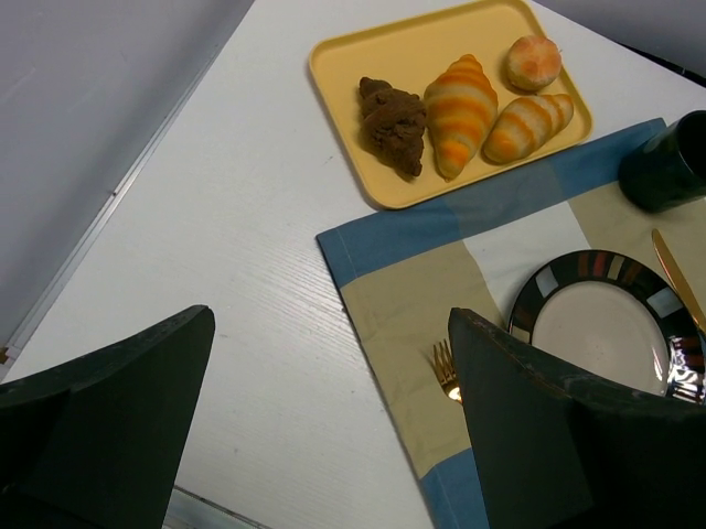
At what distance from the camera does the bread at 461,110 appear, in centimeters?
Roughly 47 centimeters.

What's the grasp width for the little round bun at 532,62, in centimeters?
Roughly 7 centimeters.

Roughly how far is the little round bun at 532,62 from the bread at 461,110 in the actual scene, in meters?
Roughly 0.13 meters.

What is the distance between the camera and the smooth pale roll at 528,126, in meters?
Roughly 0.48 meters.

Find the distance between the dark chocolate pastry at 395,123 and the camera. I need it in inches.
Roughly 18 inches.

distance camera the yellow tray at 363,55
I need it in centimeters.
Roughly 52 centimeters.

